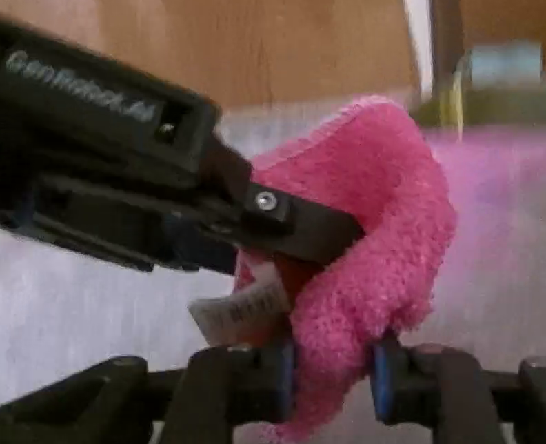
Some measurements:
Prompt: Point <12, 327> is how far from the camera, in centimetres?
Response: 27.5 cm

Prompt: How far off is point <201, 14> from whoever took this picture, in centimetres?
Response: 64.3 cm

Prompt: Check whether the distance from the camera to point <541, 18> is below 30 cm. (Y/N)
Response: N

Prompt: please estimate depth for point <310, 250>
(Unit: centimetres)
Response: 13.8 cm

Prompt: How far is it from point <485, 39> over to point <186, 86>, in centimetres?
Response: 40.9 cm

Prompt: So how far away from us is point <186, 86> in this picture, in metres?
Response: 0.695 m

